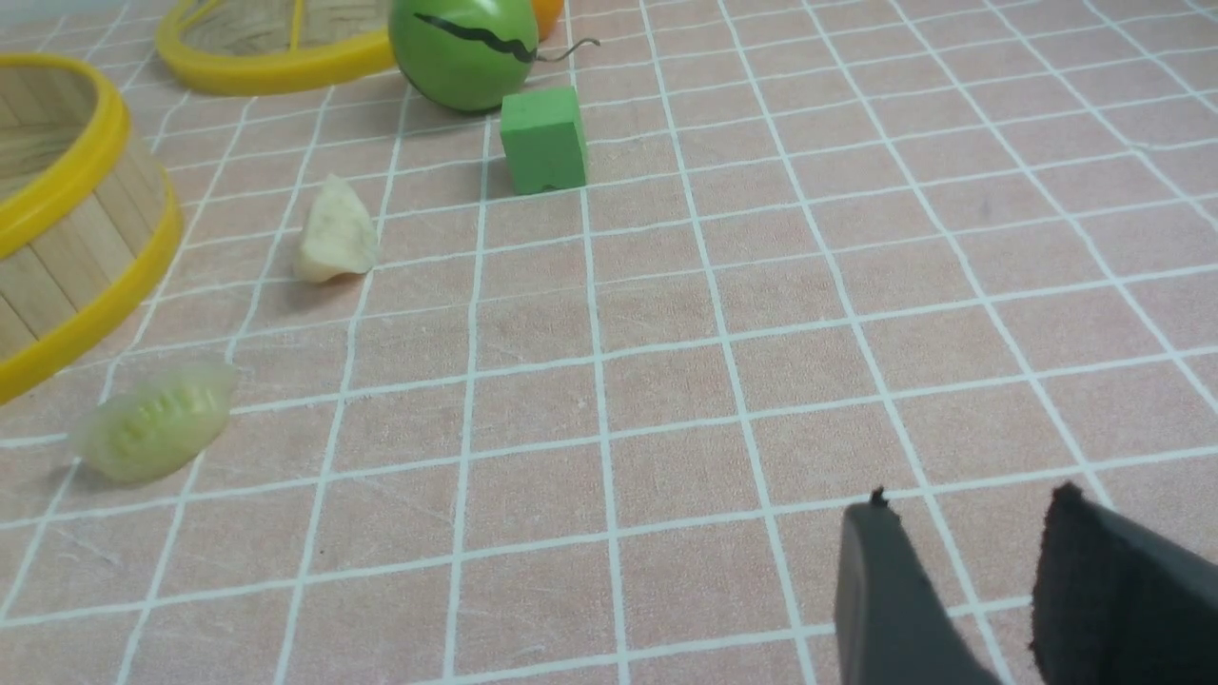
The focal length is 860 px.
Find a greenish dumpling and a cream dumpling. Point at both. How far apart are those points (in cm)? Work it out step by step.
Greenish dumpling: pixel (153, 420), depth ≈ 30.3 cm
Cream dumpling: pixel (334, 234), depth ≈ 37.9 cm
Gap across the image ≈ 8.4 cm
Depth gap = 37.9 − 30.3 = 7.6 cm
Total distance = √(gap across the image² + depth gap²) = √(8.4² + 7.6²) = 11.3 cm
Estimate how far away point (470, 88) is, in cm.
44.9
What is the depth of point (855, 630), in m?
0.087
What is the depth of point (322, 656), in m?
0.250
